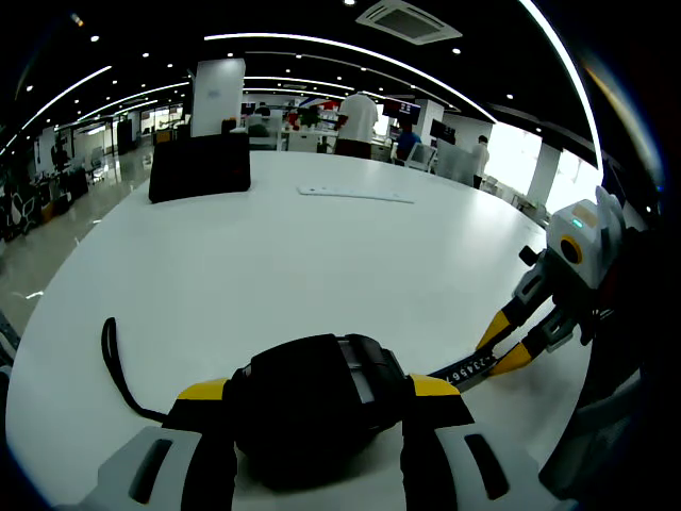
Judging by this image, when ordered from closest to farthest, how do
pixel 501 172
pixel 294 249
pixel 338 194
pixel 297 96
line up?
pixel 294 249, pixel 338 194, pixel 501 172, pixel 297 96

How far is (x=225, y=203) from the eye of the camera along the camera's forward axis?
37.0 cm

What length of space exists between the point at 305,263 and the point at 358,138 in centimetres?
274.2

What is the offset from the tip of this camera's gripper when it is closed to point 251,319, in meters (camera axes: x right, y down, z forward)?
(-0.070, -0.014, 0.071)

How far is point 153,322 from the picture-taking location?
0.159m

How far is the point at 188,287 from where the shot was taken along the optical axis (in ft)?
0.658

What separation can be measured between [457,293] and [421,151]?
3.053 m

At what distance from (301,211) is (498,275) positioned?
37.2 cm

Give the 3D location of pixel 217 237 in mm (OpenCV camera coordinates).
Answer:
(-149, -42, 279)

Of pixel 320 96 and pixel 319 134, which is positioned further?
pixel 320 96

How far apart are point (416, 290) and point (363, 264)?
73mm

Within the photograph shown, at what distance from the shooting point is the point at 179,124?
381.0cm

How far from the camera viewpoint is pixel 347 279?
251mm

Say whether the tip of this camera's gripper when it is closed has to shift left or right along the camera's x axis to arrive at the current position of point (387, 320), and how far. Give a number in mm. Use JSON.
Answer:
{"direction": "right", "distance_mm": 54}

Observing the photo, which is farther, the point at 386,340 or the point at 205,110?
the point at 205,110

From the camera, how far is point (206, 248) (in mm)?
258

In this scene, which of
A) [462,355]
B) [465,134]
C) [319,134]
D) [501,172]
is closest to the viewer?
[462,355]

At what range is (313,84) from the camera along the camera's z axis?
16.486 feet

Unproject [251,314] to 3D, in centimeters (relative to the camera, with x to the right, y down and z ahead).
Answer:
(-6.8, 4.0, 19.1)

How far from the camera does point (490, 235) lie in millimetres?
484

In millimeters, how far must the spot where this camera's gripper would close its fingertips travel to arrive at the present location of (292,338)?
72

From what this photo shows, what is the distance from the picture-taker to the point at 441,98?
4.236m

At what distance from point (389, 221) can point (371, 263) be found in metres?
0.156

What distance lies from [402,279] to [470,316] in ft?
0.324

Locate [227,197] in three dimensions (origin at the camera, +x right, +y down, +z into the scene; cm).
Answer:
(-19.7, -14.0, 39.6)

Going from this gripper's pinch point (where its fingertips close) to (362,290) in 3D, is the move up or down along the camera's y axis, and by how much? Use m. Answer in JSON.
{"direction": "up", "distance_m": 0.036}

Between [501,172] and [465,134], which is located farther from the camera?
[465,134]
